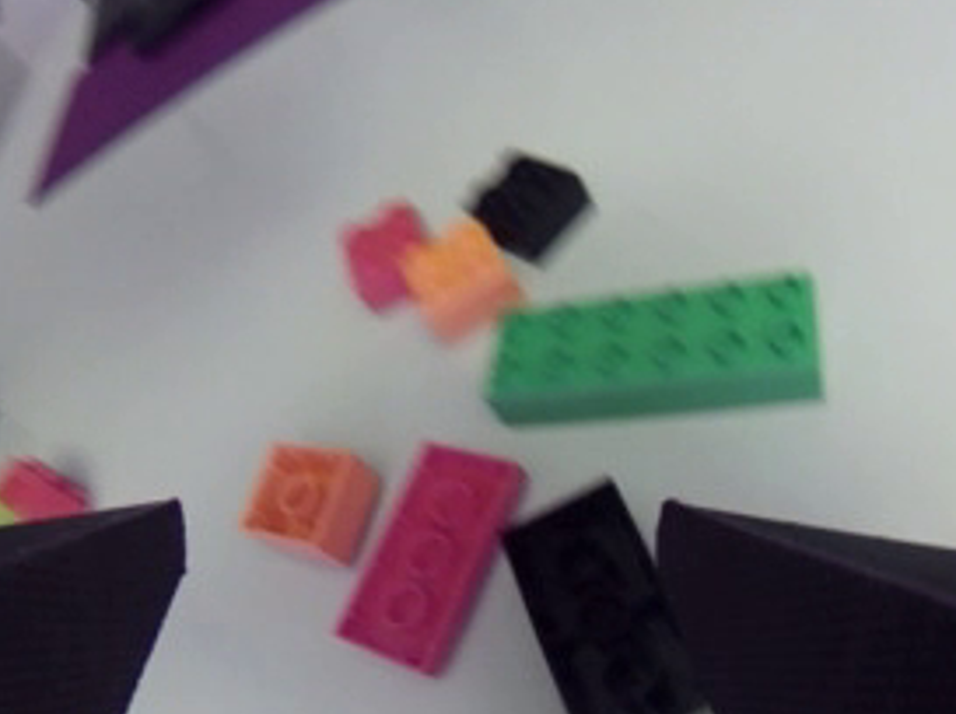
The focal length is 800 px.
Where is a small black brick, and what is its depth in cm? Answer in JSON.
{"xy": [534, 201], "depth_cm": 26.9}
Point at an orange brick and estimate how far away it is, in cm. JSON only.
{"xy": [313, 498], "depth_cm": 23.4}
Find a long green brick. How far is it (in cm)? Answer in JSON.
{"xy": [656, 348], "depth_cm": 20.8}
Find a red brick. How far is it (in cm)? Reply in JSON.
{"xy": [432, 558], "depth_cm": 21.0}
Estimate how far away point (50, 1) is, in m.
2.261
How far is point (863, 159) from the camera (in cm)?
23.6
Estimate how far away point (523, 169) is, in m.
0.279
